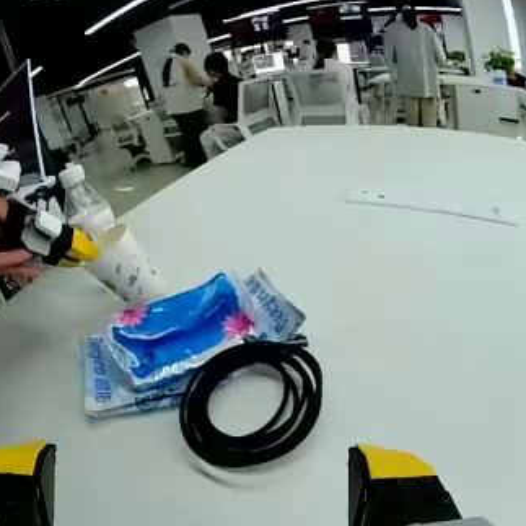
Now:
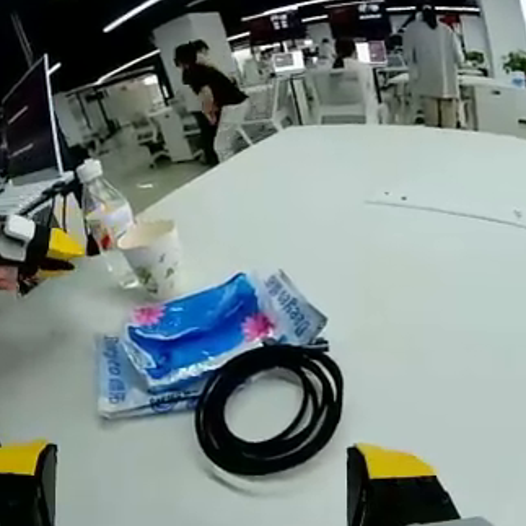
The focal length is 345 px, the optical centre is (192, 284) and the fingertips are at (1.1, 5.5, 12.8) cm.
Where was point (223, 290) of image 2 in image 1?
[204, 290]
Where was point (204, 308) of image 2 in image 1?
[185, 308]
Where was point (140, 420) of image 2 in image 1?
[126, 418]
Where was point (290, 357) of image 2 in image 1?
[270, 353]
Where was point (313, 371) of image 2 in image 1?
[293, 366]
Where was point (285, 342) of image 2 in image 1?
[265, 339]
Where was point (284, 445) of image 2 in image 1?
[266, 438]
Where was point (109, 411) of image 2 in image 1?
[96, 410]
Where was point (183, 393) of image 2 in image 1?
[167, 390]
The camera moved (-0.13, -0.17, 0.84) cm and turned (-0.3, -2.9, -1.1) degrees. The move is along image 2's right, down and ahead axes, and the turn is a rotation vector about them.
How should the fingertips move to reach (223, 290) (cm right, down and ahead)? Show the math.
Same point in image 1: (204, 290)
Lens distortion: small
With the camera's turn undone = (204, 290) rotated by (0.3, 2.9, 1.1) degrees = (221, 289)
Shift in x = 221 − 223 = -2 px, too small to triangulate
Estimated depth ≈ 32.1 cm
Right of the camera = (x − centre x) × depth ÷ focal length = (223 − 192) × 32.1 ÷ 345 = 2.9 cm
Down from the camera = (y − centre y) × depth ÷ focal length = (290 − 284) × 32.1 ÷ 345 = 0.6 cm
Offset = (right, down, depth) − fingertips = (2.9, 0.6, 32.1) − (1.1, 5.5, 12.8) = (1.8, -4.9, 19.3) cm
If I closed now, would that point be between the fingertips? no
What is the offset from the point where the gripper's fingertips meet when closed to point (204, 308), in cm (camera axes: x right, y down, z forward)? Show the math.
Same point in image 1: (185, 308)
Lens distortion: small
With the camera's turn undone = (185, 308) rotated by (0.3, 2.9, 1.1) degrees = (202, 306)
Shift in x = 202 − 204 = -2 px, too small to triangulate
Estimated depth ≈ 33.2 cm
Right of the camera = (x − centre x) × depth ÷ focal length = (204 − 192) × 33.2 ÷ 345 = 1.2 cm
Down from the camera = (y − centre y) × depth ÷ focal length = (308 − 284) × 33.2 ÷ 345 = 2.3 cm
Offset = (right, down, depth) − fingertips = (1.2, 2.3, 33.2) − (1.1, 5.5, 12.8) = (0.1, -3.2, 20.4) cm
If I closed now, would that point be between the fingertips? no
